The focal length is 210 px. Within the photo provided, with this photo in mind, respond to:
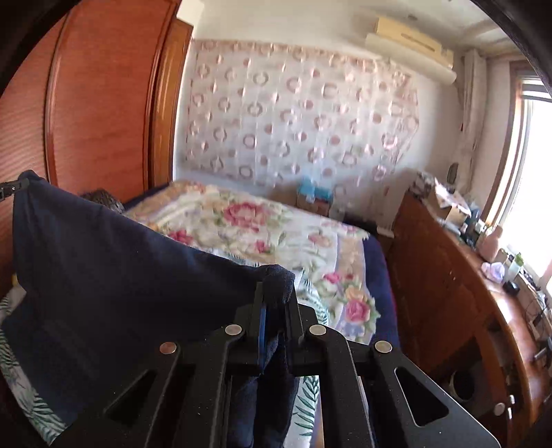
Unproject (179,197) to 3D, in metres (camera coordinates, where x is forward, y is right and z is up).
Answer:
(1.138, -0.520, 0.223)

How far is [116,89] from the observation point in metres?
0.684

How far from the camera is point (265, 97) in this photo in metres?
1.713

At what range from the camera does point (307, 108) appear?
1695mm

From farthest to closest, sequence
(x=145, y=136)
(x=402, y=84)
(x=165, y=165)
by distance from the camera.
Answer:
(x=165, y=165)
(x=402, y=84)
(x=145, y=136)

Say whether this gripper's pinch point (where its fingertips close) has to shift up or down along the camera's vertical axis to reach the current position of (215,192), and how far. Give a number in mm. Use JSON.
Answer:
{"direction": "up", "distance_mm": 310}

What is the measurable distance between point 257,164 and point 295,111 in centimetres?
62.8

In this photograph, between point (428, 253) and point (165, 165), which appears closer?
point (428, 253)

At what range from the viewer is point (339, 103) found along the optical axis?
160.9cm

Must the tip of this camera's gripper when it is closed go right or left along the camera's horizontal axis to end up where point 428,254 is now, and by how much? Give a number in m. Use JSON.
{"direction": "right", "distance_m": 1.075}

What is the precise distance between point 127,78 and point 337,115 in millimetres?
1651

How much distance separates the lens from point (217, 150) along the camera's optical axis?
2031 millimetres

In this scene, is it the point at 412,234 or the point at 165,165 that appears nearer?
the point at 412,234

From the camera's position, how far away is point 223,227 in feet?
3.187

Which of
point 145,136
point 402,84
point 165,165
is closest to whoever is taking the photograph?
point 145,136

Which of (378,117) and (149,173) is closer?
(149,173)

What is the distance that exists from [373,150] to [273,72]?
3.843ft

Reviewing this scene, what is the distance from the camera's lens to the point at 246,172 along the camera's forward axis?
6.802 feet

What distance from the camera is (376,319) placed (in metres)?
0.684

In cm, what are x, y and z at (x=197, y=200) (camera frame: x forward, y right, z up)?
(116.2, -41.8, 21.0)

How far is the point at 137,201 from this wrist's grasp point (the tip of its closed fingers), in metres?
1.163

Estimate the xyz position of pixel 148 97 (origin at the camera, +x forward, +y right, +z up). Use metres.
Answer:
(0.935, -0.724, 0.822)

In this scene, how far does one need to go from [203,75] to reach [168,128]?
662 mm

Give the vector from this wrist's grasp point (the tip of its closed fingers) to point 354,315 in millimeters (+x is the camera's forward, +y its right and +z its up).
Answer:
(553, 279, -231)

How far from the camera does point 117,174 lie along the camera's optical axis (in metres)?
0.958

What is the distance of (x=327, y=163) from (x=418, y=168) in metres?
0.900

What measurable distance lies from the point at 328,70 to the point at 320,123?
1.759 ft
